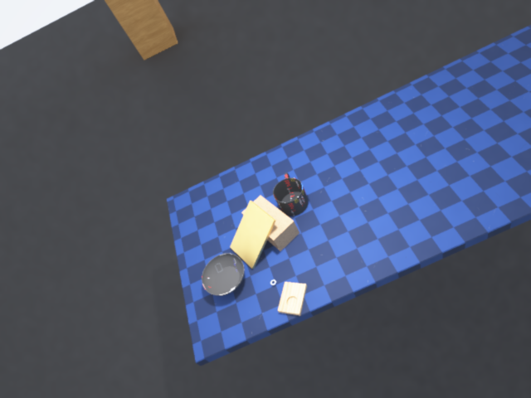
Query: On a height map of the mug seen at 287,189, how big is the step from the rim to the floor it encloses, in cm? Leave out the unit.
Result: 6.1
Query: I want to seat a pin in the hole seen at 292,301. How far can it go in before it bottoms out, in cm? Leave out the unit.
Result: 0.6
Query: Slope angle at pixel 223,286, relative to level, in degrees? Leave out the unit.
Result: 2
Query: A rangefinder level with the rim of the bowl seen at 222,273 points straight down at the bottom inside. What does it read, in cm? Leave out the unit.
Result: 2.9
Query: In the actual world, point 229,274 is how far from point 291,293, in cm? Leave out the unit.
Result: 18.4
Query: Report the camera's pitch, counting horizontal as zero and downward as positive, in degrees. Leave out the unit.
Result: 49
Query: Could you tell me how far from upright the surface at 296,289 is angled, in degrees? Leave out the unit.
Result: 90
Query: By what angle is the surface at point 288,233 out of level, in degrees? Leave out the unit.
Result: 89
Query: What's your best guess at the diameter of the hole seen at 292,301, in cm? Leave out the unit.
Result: 2.7
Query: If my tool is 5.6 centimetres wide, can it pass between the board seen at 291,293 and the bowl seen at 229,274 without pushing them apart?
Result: yes
